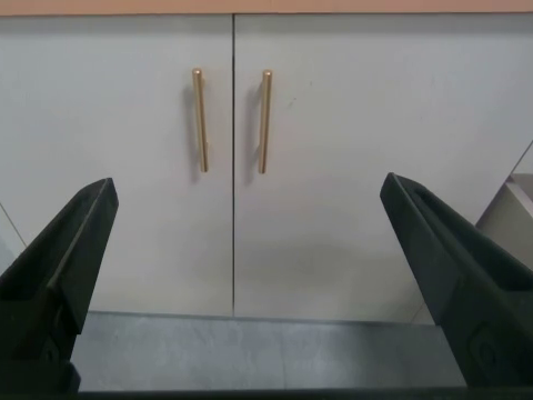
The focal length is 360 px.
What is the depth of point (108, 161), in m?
0.530
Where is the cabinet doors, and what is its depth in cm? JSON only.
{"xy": [240, 223], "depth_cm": 61.5}
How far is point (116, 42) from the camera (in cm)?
40.6
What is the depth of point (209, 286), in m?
0.741
